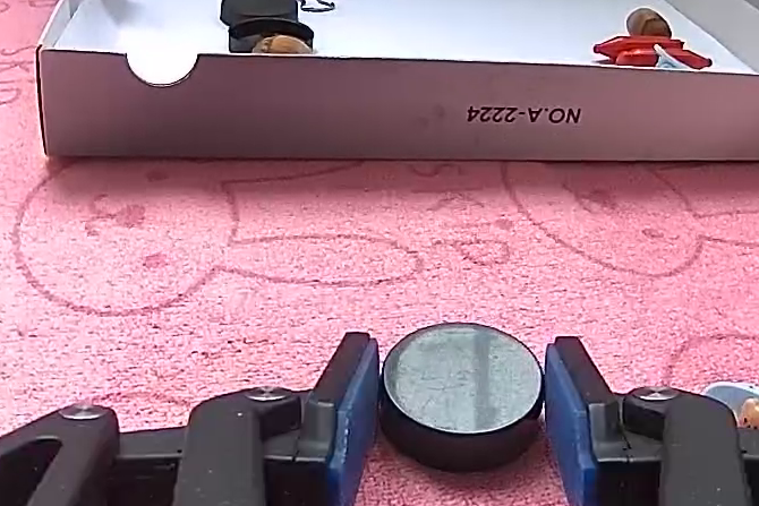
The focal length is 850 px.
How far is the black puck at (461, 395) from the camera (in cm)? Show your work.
True size ≈ 3.0 cm
Edges: (461, 323), (461, 471)
Size in the image = 471 − 323 = 148 px
Depth = focal length × true size ÷ size in the image = 850 × 3.0 ÷ 148 = 17.2 cm
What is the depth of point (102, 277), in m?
0.192
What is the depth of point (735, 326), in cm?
21.4
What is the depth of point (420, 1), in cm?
40.4
